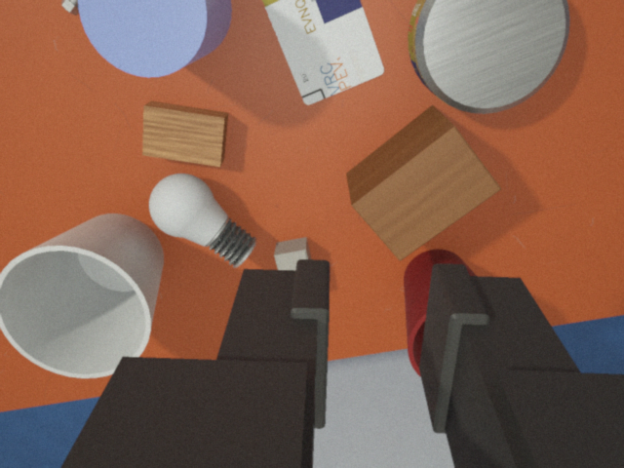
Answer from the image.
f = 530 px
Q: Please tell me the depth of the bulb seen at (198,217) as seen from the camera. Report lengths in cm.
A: 33.6
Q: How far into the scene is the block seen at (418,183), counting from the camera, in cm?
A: 29.8
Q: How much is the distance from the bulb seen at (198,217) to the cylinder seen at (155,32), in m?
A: 0.120
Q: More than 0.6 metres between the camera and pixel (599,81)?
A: no
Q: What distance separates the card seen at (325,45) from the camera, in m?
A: 0.328
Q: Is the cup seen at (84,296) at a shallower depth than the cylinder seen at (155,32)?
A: no
